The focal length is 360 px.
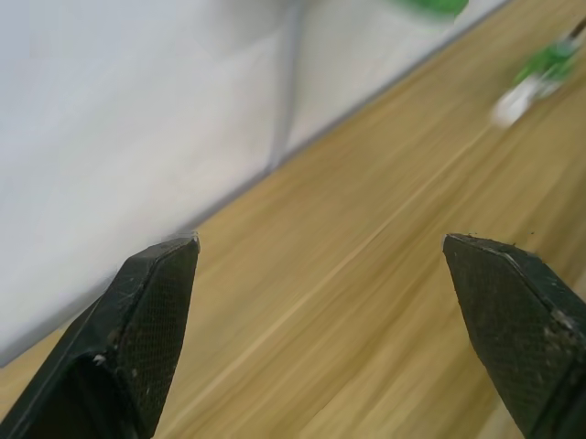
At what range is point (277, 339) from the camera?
0.252 metres

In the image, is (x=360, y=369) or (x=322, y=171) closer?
(x=360, y=369)

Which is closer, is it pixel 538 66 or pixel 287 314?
pixel 287 314

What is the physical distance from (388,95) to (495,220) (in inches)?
6.54

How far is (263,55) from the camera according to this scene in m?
0.203

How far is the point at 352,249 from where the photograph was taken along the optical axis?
0.943 feet

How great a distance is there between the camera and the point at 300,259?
0.924ft

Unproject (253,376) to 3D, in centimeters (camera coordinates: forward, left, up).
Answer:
(24.0, 2.5, -10.5)

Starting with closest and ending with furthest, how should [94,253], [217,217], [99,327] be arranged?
[99,327], [94,253], [217,217]

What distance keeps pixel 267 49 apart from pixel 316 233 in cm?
14.4

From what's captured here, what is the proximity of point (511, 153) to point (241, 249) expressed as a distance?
27.5 centimetres

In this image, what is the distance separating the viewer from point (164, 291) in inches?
2.96

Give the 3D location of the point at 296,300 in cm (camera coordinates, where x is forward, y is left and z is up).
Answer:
(26.6, -0.4, -6.0)

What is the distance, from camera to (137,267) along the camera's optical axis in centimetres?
7.4

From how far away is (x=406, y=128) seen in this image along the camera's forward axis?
35.7 cm

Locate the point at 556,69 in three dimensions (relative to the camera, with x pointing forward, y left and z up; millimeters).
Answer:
(356, -266, 149)

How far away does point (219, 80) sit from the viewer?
7.56 inches

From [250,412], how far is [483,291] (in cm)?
19.6

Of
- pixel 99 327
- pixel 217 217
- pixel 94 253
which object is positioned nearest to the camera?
pixel 99 327

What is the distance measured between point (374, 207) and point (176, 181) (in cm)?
16.6

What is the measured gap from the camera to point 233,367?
0.242 meters

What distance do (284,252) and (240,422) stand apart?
4.71 inches

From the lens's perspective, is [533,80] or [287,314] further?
[533,80]
